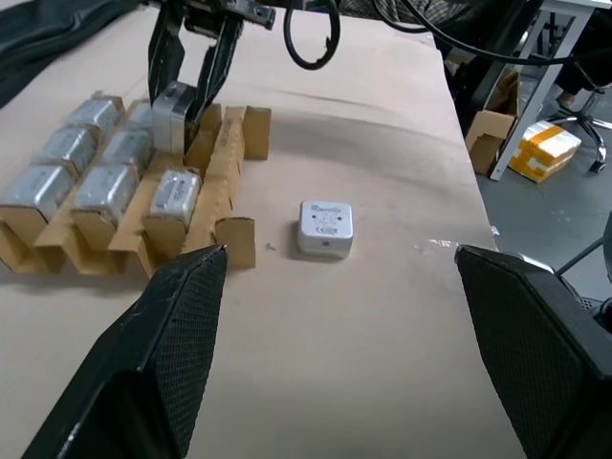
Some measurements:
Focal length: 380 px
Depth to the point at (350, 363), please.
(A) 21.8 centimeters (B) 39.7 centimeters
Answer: A
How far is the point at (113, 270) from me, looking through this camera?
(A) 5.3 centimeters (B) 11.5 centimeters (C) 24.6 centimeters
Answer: C
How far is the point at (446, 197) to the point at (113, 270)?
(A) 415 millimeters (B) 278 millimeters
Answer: B
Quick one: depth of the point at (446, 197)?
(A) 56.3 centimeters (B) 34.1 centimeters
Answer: B
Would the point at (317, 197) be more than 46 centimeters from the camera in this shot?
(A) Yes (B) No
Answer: B
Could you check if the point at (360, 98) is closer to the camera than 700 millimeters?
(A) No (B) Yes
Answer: B
